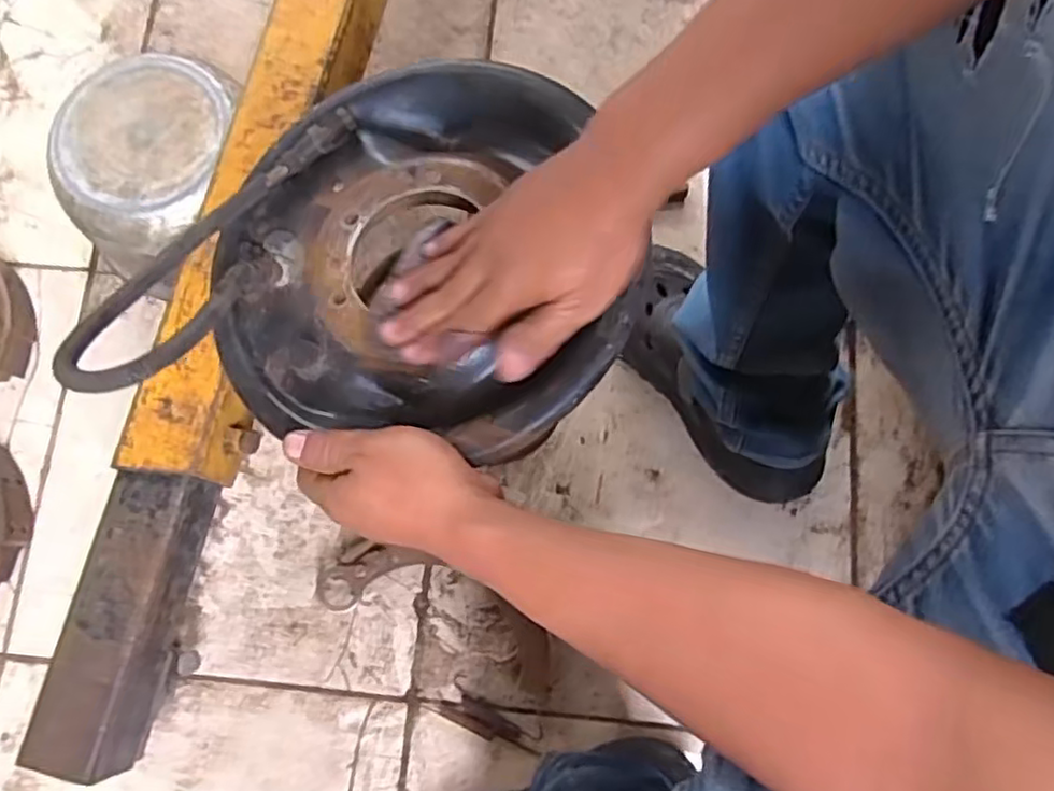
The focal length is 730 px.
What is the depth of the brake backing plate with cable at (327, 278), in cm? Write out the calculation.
Edge pixels: (64, 338), (628, 338)
Physical size ≈ 32.8 cm
Apparent size = 628 - 64 = 564 px
Distance from the camera = focal length · physical size / apparent size = 730 · 32.8 / 564 = 42.5 cm
